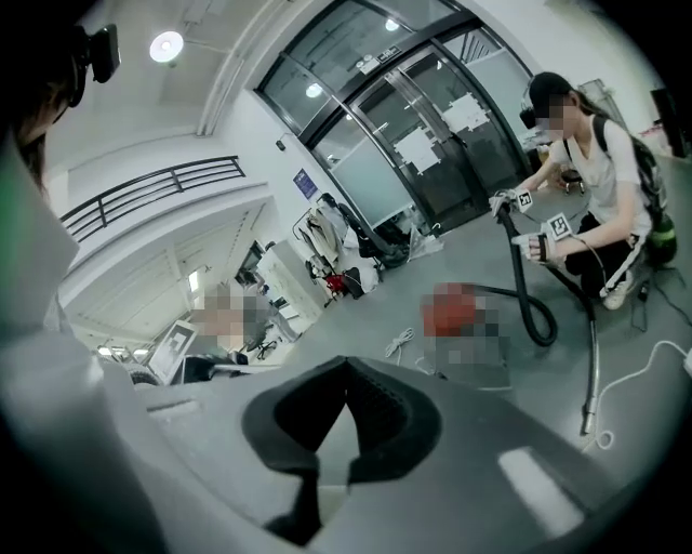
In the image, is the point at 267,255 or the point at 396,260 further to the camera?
the point at 267,255

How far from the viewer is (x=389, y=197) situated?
2.397 metres

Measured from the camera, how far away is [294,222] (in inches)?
115.40

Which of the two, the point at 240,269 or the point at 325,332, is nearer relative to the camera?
the point at 325,332

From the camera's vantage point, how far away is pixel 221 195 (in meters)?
2.170

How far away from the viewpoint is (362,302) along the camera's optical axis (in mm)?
2214

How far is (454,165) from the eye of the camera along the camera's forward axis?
1745 mm

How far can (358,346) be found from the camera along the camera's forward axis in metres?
1.466

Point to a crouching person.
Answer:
[600,184]

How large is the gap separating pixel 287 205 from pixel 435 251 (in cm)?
263.5

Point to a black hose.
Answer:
(522, 292)

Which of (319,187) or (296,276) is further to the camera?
(296,276)

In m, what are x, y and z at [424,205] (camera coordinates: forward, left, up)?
(2.226, -1.167, 1.097)

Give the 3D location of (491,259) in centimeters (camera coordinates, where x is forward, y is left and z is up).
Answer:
(116.6, -127.6, 16.1)

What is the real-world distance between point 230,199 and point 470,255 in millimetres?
3512

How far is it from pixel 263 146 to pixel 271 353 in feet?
14.366

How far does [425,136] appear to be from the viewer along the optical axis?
1.711m

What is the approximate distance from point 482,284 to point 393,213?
1.849 meters

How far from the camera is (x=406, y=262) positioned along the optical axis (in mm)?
2357
